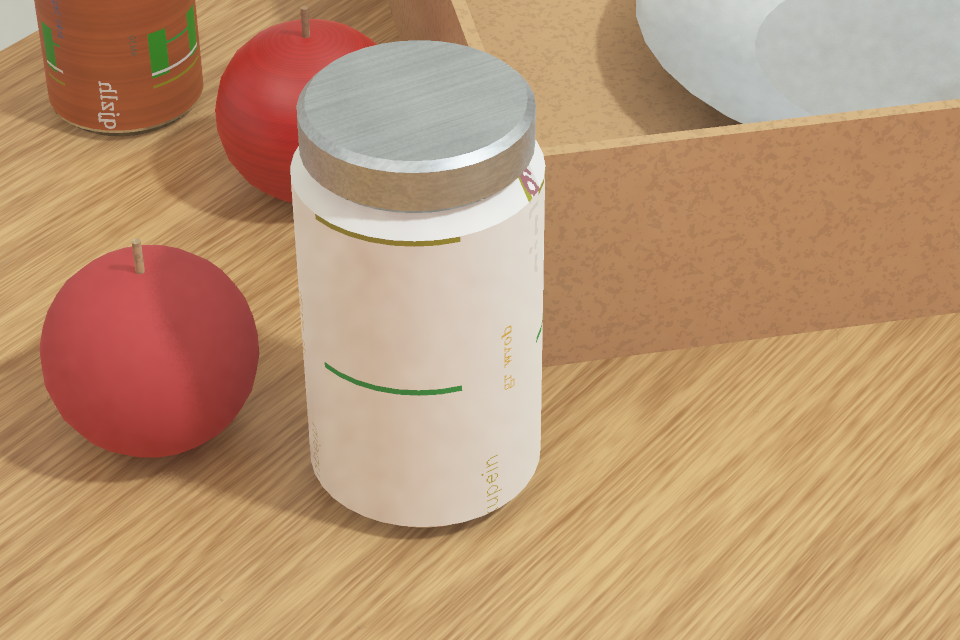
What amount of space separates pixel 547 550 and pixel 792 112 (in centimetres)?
21.6

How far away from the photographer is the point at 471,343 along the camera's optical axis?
0.54 meters

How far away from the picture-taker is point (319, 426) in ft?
1.90

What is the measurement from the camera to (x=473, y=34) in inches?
25.39

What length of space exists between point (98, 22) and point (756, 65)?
226 millimetres

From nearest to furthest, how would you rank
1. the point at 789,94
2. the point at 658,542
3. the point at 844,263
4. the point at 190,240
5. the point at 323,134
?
the point at 323,134
the point at 658,542
the point at 844,263
the point at 190,240
the point at 789,94

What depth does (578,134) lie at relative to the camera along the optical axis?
0.73 m

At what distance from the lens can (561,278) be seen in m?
0.62

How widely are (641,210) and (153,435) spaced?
14.9cm

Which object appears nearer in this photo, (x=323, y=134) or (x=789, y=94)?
(x=323, y=134)

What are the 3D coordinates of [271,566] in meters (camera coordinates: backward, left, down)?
(-0.577, 0.055, 0.065)

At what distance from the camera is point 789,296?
25.32 inches

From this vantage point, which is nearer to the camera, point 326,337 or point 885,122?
point 326,337

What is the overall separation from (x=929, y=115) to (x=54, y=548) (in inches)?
10.61

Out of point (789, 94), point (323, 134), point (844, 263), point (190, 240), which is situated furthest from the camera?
point (789, 94)

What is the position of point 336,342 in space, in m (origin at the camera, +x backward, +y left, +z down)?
(-0.550, 0.036, 0.006)

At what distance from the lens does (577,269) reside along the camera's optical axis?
2.037 ft

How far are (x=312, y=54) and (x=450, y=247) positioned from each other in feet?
0.56

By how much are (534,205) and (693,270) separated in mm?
105

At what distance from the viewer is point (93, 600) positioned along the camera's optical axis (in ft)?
1.86

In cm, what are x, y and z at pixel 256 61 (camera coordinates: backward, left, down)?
(-67.7, 7.0, -8.0)

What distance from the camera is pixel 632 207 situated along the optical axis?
61.1cm
